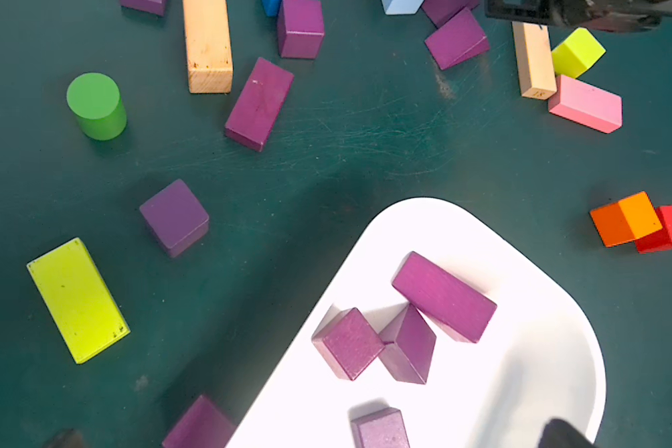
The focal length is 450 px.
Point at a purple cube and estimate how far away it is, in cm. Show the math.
Position in the image: (428, 284)
Edge pixels: (398, 272), (485, 327)
Size in pixels = sqrt((485 - 398)^2 + (327 - 272)^2) = 103 px
Actual size: about 6.3 cm
Depth = focal length * actual size / size in pixels = 450 * 6.3 / 103 = 27.5 cm
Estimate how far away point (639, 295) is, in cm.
35.4
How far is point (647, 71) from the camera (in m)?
0.429
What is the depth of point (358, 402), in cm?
28.1
